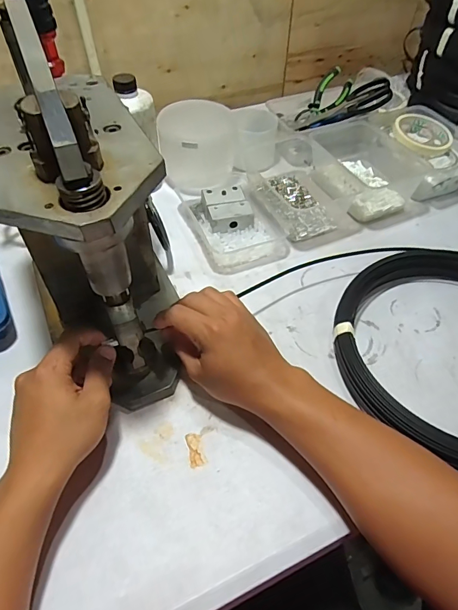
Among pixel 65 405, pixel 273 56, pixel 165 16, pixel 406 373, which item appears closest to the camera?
pixel 65 405

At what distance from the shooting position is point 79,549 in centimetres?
32.9

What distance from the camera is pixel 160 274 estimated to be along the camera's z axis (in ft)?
1.698

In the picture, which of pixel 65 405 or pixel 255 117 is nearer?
pixel 65 405

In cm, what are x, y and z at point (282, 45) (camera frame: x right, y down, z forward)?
(12.1, -58.9, 91.0)

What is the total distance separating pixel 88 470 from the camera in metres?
0.372

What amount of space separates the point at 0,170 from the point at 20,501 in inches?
9.57

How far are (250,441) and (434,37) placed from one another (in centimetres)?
76.1

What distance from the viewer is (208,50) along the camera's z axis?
2.778 ft

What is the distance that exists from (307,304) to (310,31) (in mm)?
746

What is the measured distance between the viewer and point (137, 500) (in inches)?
13.99

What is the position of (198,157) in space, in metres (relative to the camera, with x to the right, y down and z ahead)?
(-0.049, -0.234, 0.639)

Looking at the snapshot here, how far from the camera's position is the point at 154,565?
32.2 centimetres

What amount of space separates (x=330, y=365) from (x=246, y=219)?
0.813 feet

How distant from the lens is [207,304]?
0.383 metres

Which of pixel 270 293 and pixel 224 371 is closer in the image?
pixel 224 371

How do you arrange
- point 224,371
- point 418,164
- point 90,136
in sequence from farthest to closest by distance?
point 418,164 > point 224,371 > point 90,136

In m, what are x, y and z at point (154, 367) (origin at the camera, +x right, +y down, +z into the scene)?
(-0.080, 0.067, 0.432)

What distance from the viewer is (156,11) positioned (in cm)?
75.9

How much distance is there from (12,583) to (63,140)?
11.69 inches

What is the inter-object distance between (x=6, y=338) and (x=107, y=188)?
277mm

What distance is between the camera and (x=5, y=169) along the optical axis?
296 millimetres

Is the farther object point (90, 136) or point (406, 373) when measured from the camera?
point (406, 373)
